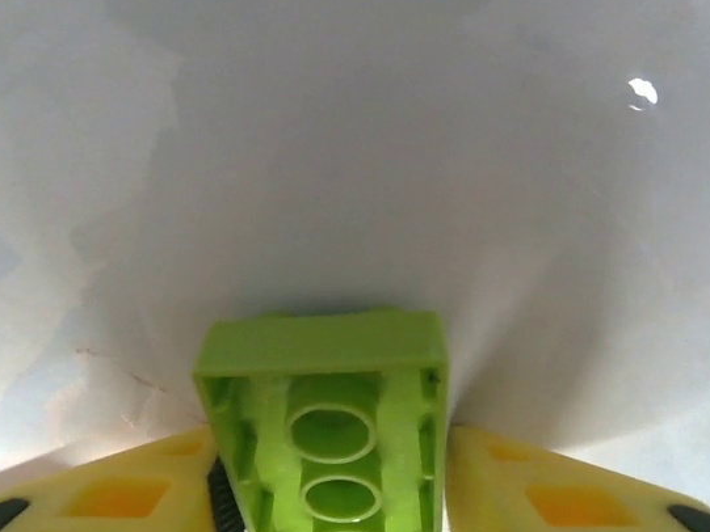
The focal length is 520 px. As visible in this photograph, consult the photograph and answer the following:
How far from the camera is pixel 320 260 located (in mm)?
69

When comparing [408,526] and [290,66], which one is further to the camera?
[408,526]

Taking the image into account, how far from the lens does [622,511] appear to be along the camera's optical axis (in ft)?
0.210

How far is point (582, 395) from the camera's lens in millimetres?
84

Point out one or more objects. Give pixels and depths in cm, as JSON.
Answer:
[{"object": "lime green lego", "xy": [330, 434], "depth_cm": 7.1}]

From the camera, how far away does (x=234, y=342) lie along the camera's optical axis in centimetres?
6.6

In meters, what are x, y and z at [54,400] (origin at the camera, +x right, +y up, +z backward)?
(-0.051, -0.023, -0.086)

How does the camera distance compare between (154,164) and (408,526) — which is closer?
(154,164)

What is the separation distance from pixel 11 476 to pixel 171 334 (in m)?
0.054

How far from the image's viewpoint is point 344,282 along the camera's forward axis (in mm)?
71

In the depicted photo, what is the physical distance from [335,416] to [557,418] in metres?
0.040

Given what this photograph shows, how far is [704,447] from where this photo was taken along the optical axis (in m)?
0.091

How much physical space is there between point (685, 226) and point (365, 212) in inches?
1.61

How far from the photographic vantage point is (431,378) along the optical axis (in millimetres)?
66

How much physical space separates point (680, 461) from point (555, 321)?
0.044 meters

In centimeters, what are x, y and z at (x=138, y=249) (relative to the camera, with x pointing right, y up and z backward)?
(-2.9, 0.2, -6.8)

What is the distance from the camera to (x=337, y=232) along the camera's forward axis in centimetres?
6.7
